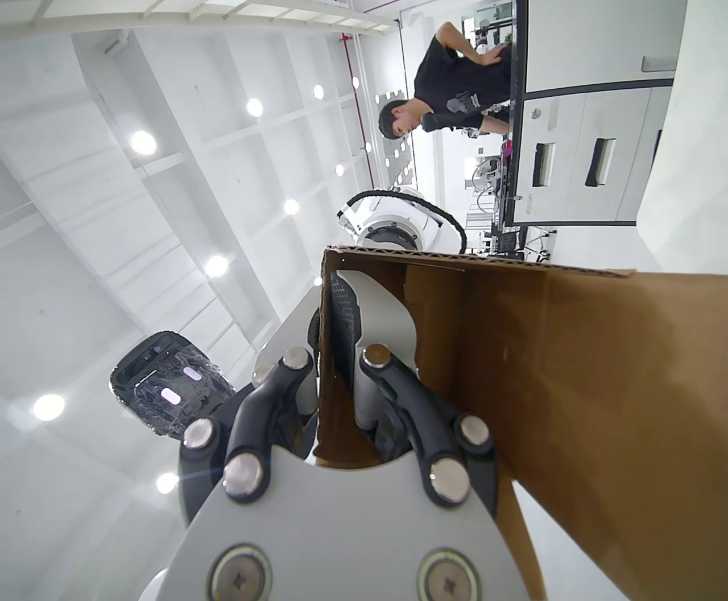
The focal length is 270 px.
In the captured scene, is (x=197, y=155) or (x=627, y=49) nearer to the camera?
(x=627, y=49)

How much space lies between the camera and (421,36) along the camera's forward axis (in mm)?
5590

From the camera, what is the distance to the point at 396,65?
6.04 meters

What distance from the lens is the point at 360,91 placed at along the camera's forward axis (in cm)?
643.7

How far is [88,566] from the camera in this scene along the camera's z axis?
3.57 meters

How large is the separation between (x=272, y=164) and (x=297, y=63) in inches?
95.46

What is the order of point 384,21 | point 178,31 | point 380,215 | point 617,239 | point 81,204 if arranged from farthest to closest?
point 384,21 → point 178,31 → point 81,204 → point 617,239 → point 380,215

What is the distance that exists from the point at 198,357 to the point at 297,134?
622.2 centimetres

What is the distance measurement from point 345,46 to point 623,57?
25.986 feet

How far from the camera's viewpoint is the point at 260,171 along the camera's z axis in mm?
5025

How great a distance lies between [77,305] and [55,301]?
0.24 meters

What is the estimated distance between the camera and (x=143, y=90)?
3.84 metres

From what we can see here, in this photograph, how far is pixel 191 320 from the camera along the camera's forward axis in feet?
14.02

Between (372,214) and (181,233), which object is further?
(181,233)

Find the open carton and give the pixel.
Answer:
(569, 387)

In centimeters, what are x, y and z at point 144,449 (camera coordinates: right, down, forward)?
(-339.7, 250.6, 425.2)

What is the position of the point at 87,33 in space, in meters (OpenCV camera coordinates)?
(-3.767, -3.674, 3.329)

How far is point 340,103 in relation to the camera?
6.29 m
